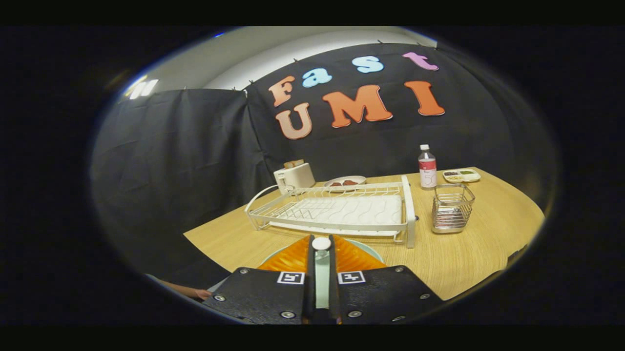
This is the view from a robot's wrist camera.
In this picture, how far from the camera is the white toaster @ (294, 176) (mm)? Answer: 724 mm.
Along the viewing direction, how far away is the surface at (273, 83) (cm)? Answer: 92.8 cm.
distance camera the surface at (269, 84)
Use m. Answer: 0.945 m.
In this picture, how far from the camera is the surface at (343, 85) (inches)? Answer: 28.7 in.
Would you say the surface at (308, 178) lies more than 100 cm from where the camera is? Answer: No.
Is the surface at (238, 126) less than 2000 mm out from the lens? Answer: Yes.
